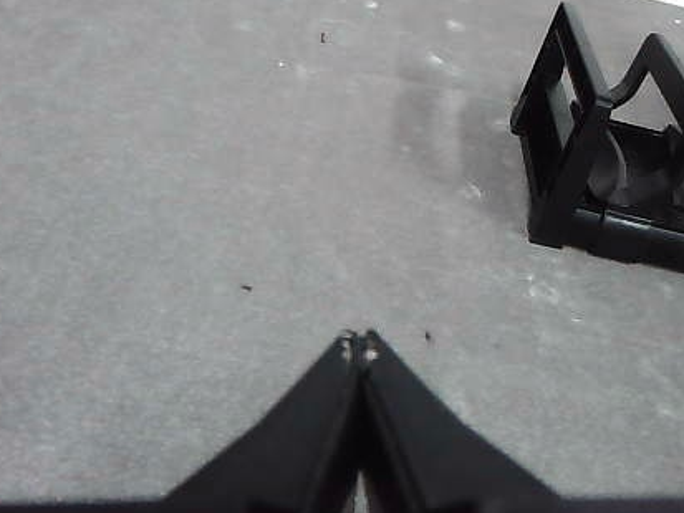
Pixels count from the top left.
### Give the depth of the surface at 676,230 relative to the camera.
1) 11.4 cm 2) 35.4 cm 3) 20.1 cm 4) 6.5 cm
2

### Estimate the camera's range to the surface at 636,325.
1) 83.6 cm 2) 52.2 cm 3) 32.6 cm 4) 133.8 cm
3

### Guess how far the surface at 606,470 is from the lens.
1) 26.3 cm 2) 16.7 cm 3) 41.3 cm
1

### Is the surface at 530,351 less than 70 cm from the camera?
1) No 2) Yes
2

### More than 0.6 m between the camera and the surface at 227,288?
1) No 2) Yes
1

